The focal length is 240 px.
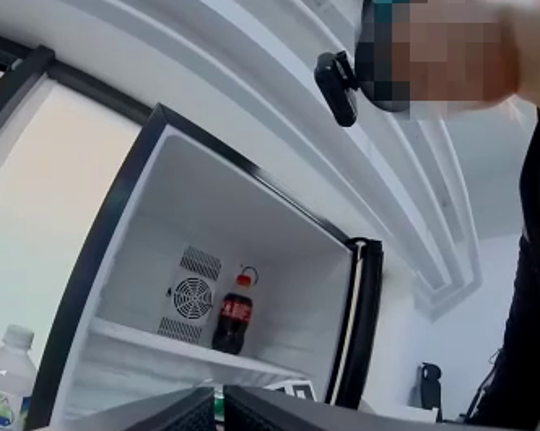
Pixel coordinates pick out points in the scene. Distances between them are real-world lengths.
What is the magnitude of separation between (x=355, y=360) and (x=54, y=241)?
35.64 inches

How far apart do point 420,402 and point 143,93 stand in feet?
10.33

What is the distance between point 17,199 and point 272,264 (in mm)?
856

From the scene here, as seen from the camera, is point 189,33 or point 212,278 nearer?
point 212,278

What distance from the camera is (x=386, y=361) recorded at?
1.66 m

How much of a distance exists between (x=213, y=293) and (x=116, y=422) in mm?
426

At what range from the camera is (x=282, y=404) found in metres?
0.08

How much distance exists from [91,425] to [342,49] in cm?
112.4

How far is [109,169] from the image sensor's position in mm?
832

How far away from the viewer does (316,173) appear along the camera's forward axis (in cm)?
119.7

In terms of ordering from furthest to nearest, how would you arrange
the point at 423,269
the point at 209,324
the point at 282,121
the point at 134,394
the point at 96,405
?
the point at 423,269
the point at 282,121
the point at 209,324
the point at 134,394
the point at 96,405

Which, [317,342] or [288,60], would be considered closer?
[317,342]

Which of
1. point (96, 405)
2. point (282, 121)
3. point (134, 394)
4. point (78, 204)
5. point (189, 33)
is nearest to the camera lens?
point (96, 405)

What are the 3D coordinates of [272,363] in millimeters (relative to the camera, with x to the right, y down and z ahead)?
(15, 290, 434)

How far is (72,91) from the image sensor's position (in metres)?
0.80

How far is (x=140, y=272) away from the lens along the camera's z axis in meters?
0.38

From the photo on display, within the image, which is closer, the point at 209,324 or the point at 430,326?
the point at 209,324

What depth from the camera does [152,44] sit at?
730 millimetres

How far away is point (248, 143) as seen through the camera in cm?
110.6

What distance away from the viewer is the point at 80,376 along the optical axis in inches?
10.24

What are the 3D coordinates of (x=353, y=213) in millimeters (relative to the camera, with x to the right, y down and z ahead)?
(477, -16, 1426)

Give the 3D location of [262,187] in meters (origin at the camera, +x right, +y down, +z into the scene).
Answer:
(-0.010, -0.038, 0.341)

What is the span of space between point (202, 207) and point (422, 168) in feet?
4.43
